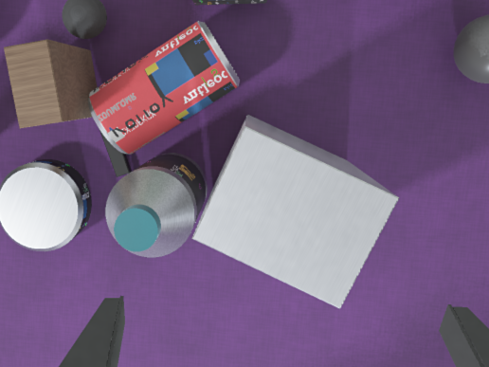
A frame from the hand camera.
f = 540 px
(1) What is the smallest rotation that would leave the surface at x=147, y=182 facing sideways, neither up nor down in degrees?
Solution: ~33°.
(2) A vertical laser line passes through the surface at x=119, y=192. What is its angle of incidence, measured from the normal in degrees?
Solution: ~57°.
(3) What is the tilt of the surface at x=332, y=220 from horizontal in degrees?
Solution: ~0°.
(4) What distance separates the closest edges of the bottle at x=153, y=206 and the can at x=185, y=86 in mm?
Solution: ~13 millimeters.
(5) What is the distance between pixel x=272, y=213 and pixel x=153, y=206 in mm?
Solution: ~90 millimeters.
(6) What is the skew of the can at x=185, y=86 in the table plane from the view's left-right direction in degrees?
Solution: ~31°.
